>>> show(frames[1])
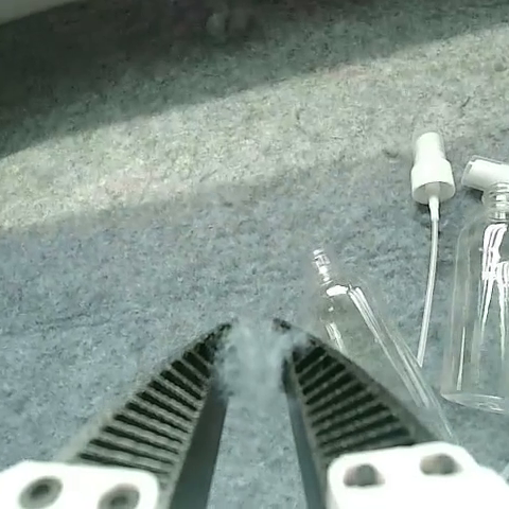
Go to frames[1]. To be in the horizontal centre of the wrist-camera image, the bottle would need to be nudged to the left.
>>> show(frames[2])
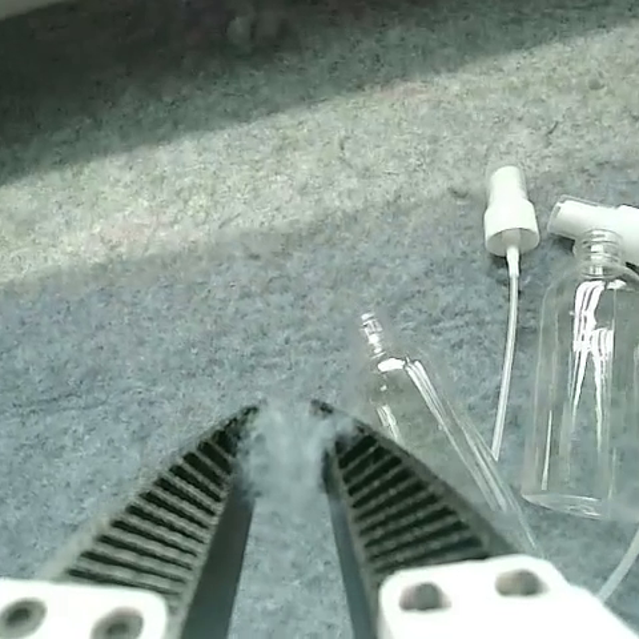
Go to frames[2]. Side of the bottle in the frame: right.
